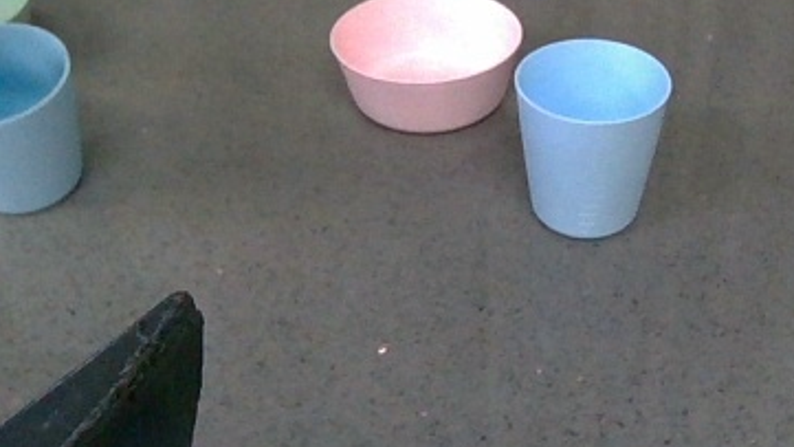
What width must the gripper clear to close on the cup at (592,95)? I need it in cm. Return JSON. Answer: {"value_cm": 6.5}
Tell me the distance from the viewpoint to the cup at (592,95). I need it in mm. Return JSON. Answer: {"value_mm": 476}
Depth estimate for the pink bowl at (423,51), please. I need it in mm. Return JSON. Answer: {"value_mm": 606}
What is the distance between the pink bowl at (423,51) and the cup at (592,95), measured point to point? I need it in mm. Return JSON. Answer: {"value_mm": 168}
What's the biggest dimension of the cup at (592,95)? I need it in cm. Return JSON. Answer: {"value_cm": 10.3}
